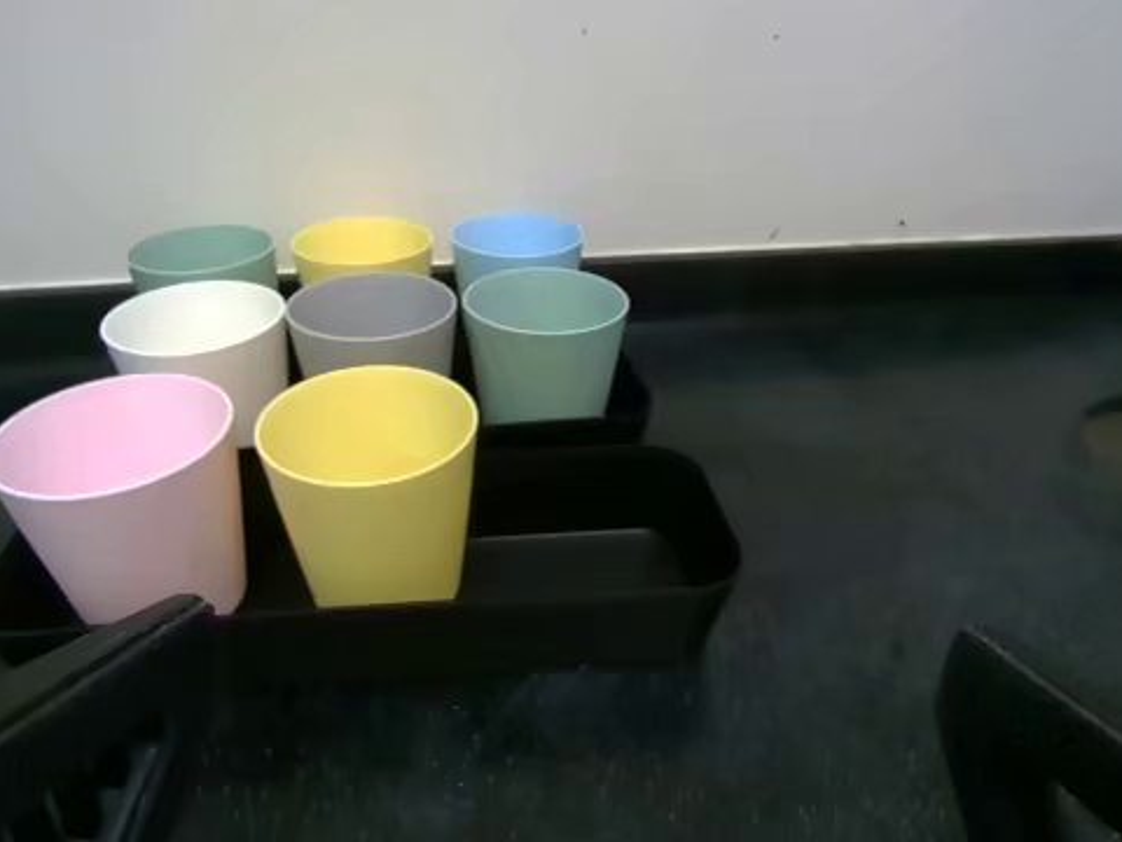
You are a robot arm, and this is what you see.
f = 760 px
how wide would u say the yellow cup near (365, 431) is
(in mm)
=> 62
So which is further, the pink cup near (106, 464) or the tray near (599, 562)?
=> tray
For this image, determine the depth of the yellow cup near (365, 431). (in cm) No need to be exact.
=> 29
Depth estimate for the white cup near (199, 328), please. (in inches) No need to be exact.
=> 14
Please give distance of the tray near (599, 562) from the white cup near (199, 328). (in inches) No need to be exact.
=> 9
